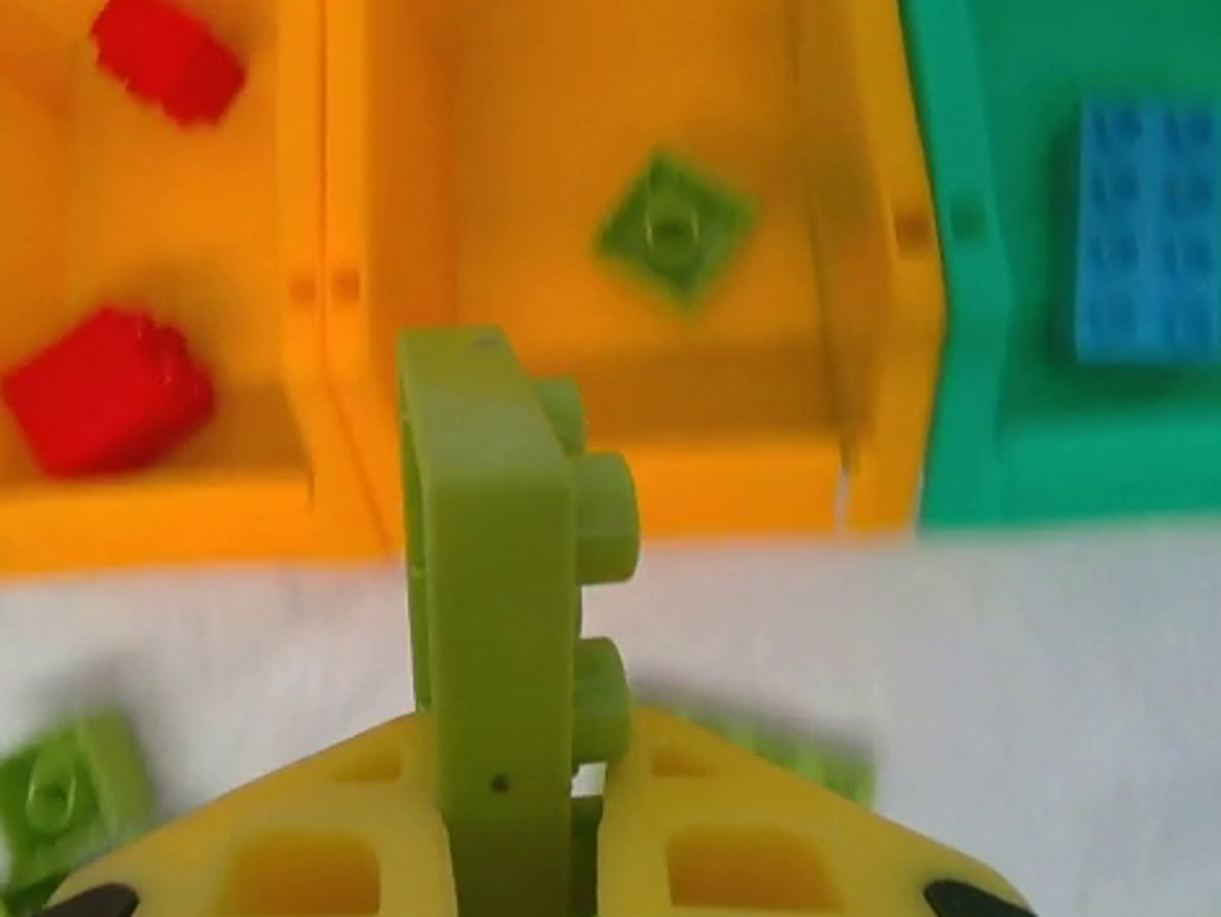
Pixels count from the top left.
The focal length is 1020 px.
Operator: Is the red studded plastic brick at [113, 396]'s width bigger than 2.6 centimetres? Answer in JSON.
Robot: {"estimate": true}
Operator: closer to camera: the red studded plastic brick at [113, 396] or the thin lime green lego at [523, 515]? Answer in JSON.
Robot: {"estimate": "thin lime green lego"}
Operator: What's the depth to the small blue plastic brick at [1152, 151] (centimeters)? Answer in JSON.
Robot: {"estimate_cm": 24.1}
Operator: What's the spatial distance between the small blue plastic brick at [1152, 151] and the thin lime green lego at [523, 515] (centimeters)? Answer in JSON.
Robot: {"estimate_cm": 24.5}
